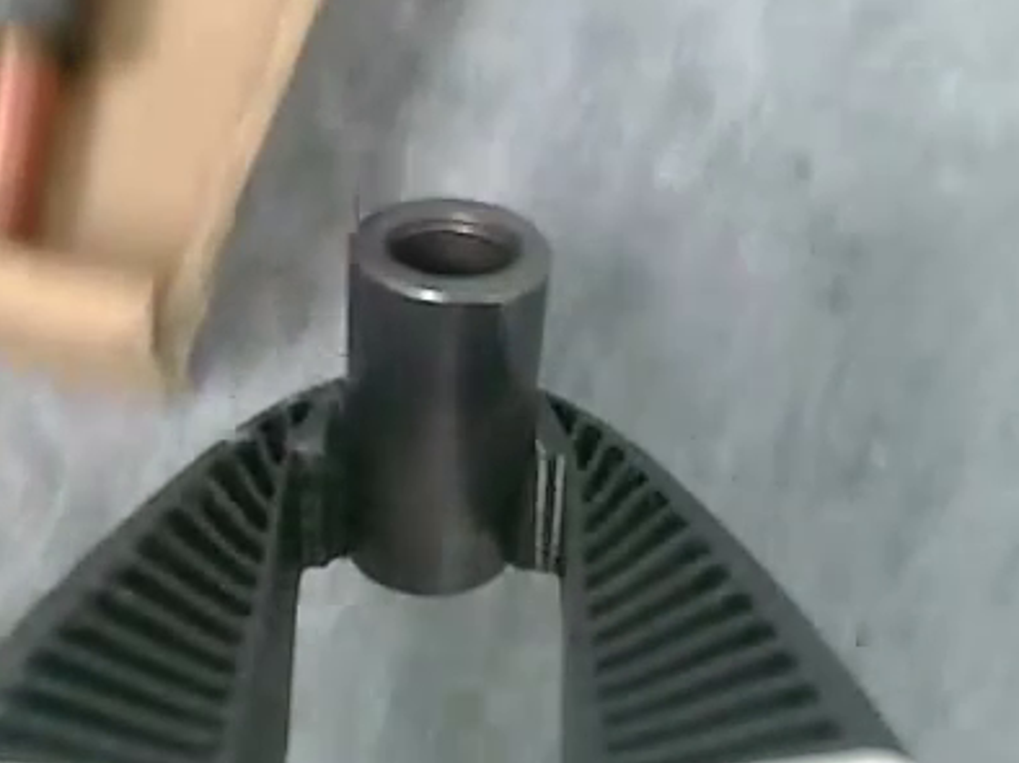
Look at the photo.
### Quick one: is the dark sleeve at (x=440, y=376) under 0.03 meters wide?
Yes

